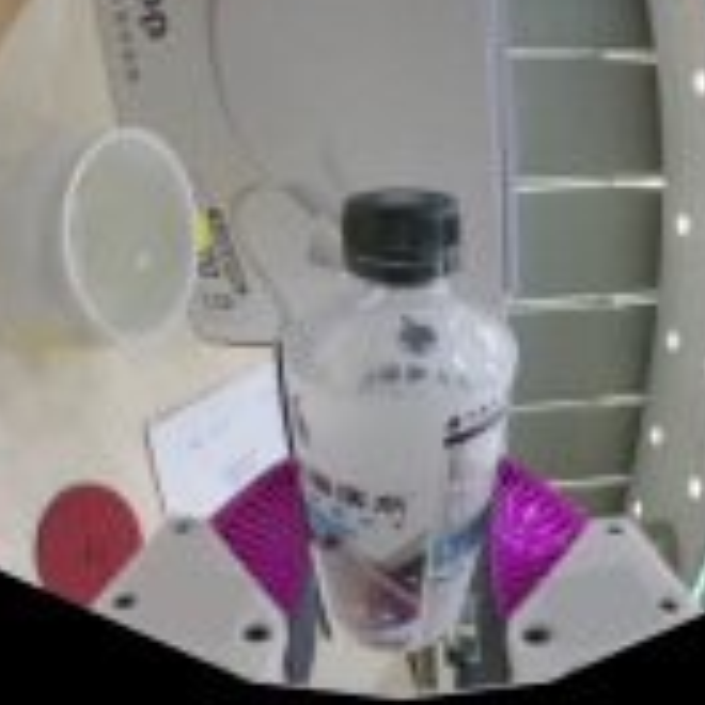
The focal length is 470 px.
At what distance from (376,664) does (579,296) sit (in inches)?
201.26

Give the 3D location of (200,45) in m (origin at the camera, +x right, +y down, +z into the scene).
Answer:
(-0.084, -0.153, 0.194)

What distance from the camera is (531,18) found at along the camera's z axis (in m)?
3.610

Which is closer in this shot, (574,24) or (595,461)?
(574,24)

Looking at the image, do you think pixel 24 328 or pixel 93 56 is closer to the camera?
pixel 24 328

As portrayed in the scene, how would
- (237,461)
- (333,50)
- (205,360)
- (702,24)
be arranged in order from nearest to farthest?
(333,50) → (205,360) → (237,461) → (702,24)

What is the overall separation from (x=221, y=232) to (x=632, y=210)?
5257 millimetres

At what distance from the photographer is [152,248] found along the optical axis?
0.193 metres

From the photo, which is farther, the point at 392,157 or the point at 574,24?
the point at 574,24

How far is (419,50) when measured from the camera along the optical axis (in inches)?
6.95

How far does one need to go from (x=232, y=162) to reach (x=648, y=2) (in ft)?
17.921

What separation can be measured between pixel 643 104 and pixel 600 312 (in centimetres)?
244.1

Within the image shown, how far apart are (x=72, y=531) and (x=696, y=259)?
15.317ft

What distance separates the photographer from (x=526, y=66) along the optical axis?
152.77 inches

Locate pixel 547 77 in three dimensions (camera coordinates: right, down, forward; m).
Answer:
(1.975, -2.779, 3.873)

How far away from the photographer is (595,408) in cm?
530.9

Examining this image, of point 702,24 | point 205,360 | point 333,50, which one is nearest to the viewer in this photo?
point 333,50

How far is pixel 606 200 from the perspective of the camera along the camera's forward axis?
14.060ft

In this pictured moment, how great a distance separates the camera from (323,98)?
20.2cm

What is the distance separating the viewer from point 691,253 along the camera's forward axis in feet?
11.435

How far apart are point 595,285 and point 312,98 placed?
5295 millimetres

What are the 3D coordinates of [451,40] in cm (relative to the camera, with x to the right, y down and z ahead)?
(4.2, -13.7, 17.0)

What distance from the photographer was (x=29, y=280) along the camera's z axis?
0.433 ft
